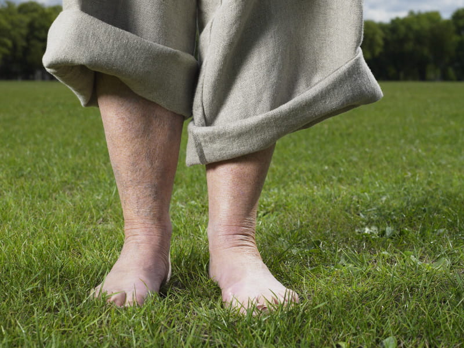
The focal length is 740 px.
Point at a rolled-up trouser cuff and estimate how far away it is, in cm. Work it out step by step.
Pixel: (285, 116)
Opposite edges: (186, 161), (374, 79)
Size in the image = sqrt((374 - 186)**2 + (161 - 79)**2) = 205 px
Actual size ~ 31.0 cm
Depth = focal length * actual size / size in the image = 740 * 31.0 / 205 = 111.9 cm
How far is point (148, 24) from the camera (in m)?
1.123
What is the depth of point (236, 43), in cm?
111.0
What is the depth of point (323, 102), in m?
1.115
